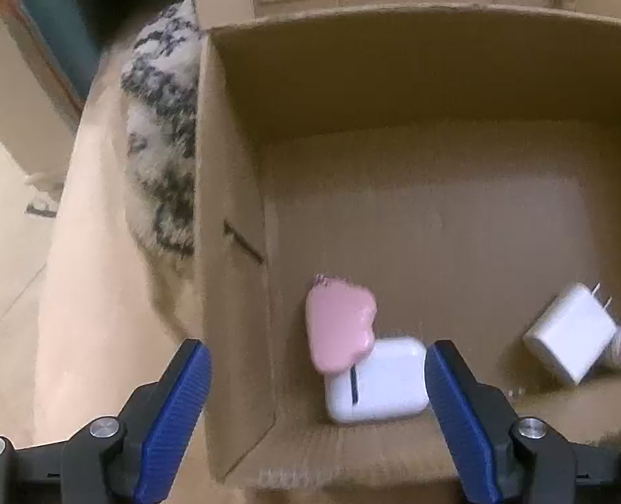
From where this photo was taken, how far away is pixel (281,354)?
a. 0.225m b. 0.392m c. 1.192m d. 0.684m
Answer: a
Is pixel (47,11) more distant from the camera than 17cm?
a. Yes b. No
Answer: a
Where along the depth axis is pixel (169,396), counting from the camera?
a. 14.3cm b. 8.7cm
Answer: b
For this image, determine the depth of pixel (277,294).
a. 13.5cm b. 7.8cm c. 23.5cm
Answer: c
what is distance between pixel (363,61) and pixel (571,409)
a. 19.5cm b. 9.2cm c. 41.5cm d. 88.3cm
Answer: a
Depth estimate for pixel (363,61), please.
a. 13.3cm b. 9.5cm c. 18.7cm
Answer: c
